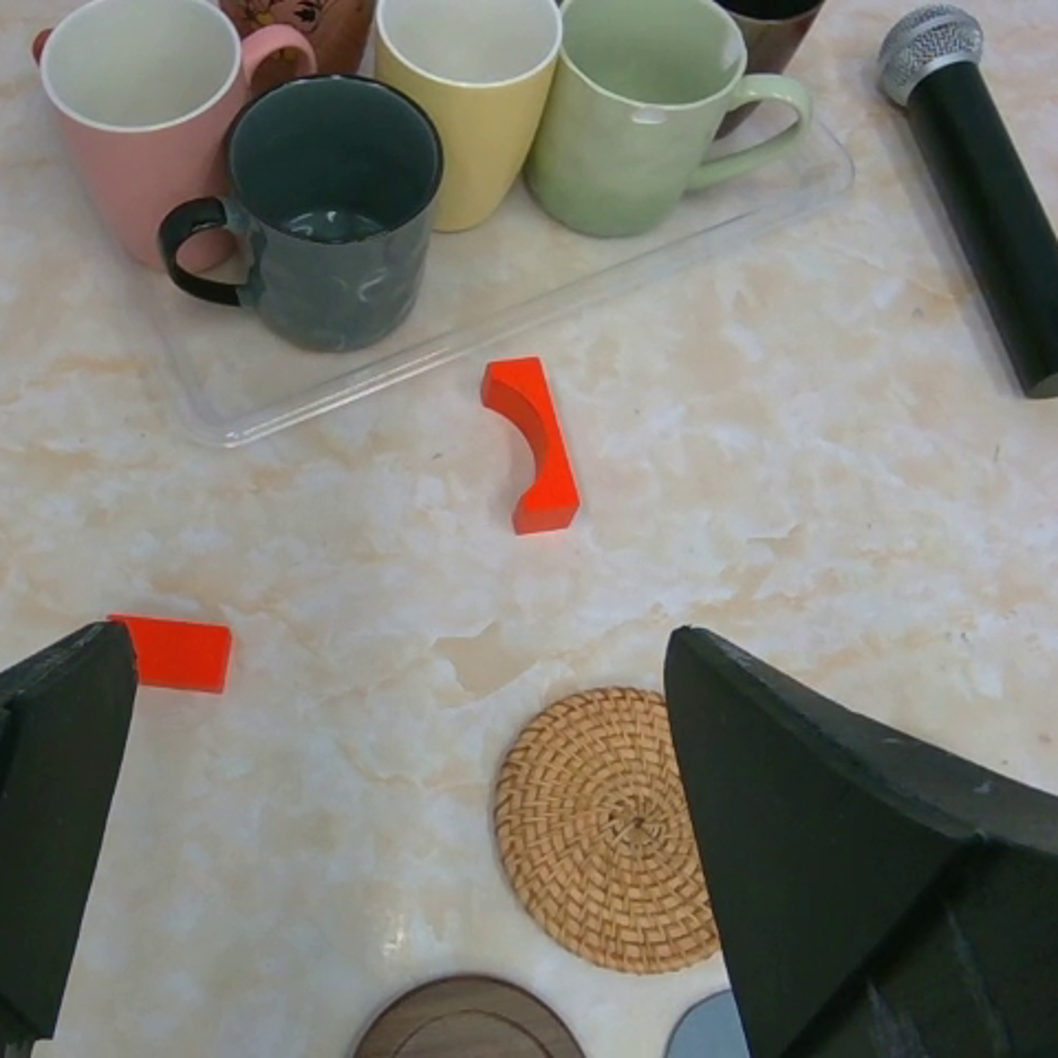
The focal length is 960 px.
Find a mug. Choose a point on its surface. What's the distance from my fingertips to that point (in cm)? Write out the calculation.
Where the fingertips would meet: pixel (392, 653), depth ≈ 14.9 cm
Mug: pixel (333, 148), depth ≈ 43.1 cm
Ahead = object depth − fingertip depth = 43.1 − 14.9 = 28.2 cm
Right of the fingertips ≈ -2.7 cm
Down from the fingertips ≈ -19.2 cm
Straight-line distance = √(ahead² + right² + down²) = √(28.2² + (-2.7)² + (-19.2)²) = 34.2 cm
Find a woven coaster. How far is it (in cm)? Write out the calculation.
Position in the image: (594, 836)
Edge pixels: (563, 699), (625, 970)
Size in the image = √((625 − 563)² + (970 − 699)²) = 278 px
Physical size ≈ 10.2 cm
Distance from the camera = focal length × physical size / size in the image = 960 × 10.2 / 278 = 35.2 cm
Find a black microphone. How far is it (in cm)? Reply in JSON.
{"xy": [931, 82], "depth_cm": 50.7}
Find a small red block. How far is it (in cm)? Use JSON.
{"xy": [186, 649], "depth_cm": 38.1}
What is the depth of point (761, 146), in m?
0.470
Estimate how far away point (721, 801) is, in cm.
12.2
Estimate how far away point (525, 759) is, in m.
0.376
